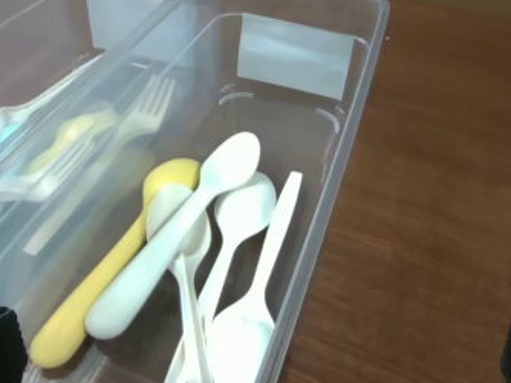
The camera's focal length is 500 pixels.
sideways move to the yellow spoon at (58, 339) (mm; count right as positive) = -99
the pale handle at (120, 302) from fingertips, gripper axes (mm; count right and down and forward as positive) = (-72, 98, 121)
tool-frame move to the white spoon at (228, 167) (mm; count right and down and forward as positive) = (-23, 69, 212)
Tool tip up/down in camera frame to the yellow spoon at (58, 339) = down
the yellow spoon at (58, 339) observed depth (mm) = 237
